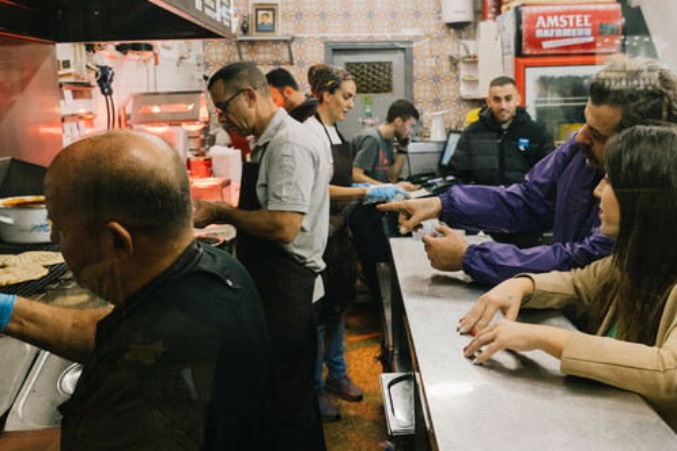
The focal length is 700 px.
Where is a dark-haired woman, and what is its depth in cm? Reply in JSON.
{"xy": [340, 235], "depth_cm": 311.9}
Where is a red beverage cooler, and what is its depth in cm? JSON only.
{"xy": [559, 57], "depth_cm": 419.5}
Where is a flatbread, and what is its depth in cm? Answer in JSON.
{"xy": [8, 276], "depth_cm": 160.0}
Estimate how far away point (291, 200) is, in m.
2.339
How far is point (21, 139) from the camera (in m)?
2.322
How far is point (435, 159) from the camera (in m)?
4.742
